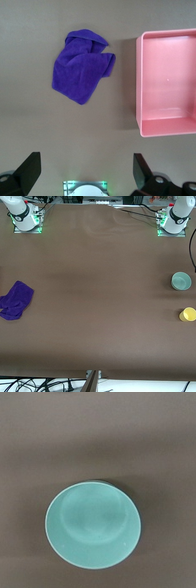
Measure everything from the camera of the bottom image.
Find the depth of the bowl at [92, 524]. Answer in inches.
18.2 inches.
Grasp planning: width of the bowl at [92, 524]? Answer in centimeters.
12.6 centimeters.
